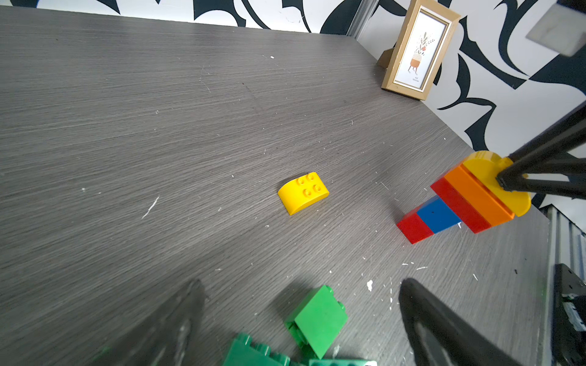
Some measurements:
Operator: What lateral and vertical jog brings the TCP onto the line toward the square green brick at 314,324? Report lengths in cm. Format: JSON Positive means right and up.
Robot: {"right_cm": 1.2, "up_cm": -8.3}
Operator: How far ahead of the fingertips is the square green brick at 314,324, measured along the gripper's pointing direction? Report lengths in cm. Format: JSON
Robot: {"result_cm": 3.2}
